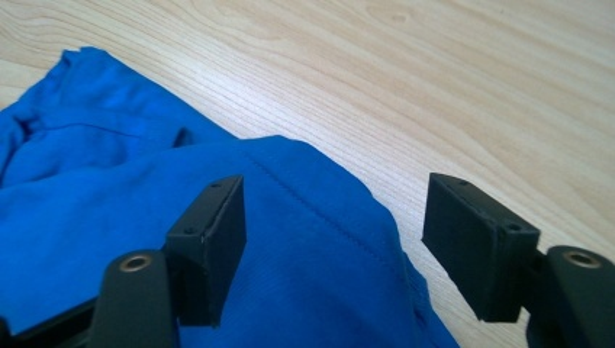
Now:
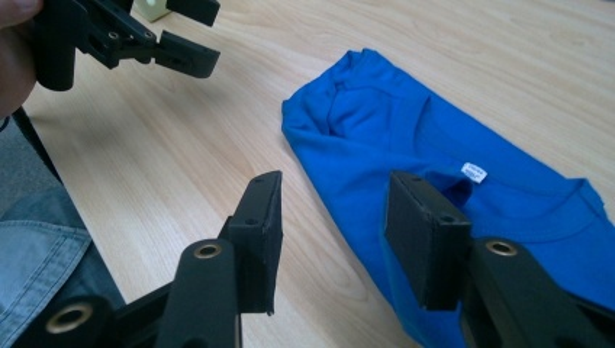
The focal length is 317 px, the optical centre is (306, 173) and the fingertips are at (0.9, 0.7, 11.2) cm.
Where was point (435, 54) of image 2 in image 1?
[217, 44]
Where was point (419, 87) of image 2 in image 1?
[180, 107]
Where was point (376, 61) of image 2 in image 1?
[100, 69]
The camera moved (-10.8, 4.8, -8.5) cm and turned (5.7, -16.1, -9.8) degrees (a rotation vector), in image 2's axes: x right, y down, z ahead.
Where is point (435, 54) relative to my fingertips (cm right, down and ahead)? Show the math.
In image 1: (217, 44)
Lens distortion: small
With the camera's turn undone = (217, 44) rotated by (-5.7, 16.1, 9.8) degrees = (328, 78)
Disparity in x = 328 - 435 = -107 px
Pixels from centre = 328 - 306 = 22 px
Depth = (focal length * move right - pixels from centre * move ahead) / disparity = (317 * (-10.8) - 22 * (-8.5)) / (-107) = (-3423.6 - (-187)) / (-107) = -3236.6 / (-107) = 30.2 cm
Right of the camera ≈ 12.4 cm
Down from the camera ≈ -11.5 cm
Offset = (right, down, depth) - fingertips = (12.4, -11.5, 30.2) - (0.9, 0.7, 11.2) = (11.5, -12.2, 19.0) cm
Between the fingers? no
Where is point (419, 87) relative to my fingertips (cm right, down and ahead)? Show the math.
In image 1: (180, 107)
Lens distortion: small
With the camera's turn undone = (180, 107) rotated by (-5.7, 16.1, 9.8) degrees = (285, 131)
Disparity in x = 285 - 419 = -134 px
Pixels from centre = 285 - 306 = -21 px
Depth = (focal length * move right - pixels from centre * move ahead) / disparity = (317 * (-10.8) - (-21) * (-8.5)) / (-134) = (-3423.6 - 178.5) / (-134) = -3602.1 / (-134) = 26.9 cm
Right of the camera ≈ 9.7 cm
Down from the camera ≈ -7.4 cm
Offset = (right, down, depth) - fingertips = (9.7, -7.4, 26.9) - (0.9, 0.7, 11.2) = (8.8, -8.1, 15.7) cm
Between the fingers? no
